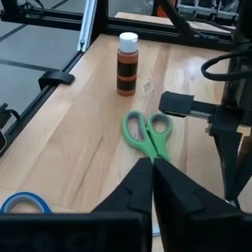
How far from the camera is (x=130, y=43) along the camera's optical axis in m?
0.329

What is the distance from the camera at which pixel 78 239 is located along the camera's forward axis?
0.036 meters

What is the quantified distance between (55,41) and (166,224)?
253.6cm

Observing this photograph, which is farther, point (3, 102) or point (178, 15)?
point (3, 102)

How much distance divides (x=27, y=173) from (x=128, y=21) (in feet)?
1.559

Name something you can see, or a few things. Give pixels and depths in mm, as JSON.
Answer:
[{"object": "green scissors", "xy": [148, 136], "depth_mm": 309}]

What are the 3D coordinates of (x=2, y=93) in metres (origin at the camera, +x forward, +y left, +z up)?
(1.650, 0.899, 0.237)

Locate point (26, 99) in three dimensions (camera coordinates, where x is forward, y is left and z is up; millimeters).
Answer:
(1608, 706, 186)

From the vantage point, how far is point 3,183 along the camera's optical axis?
253 mm

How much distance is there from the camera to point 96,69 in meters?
0.448

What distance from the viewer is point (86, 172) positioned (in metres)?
0.270

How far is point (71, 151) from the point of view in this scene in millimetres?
293

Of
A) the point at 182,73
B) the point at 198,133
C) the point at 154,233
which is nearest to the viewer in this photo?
the point at 154,233

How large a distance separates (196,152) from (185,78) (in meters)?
0.187

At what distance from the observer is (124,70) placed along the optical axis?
35.7 centimetres

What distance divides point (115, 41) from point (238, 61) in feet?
1.263

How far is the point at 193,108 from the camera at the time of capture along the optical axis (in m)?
0.233

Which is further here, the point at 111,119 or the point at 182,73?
the point at 182,73
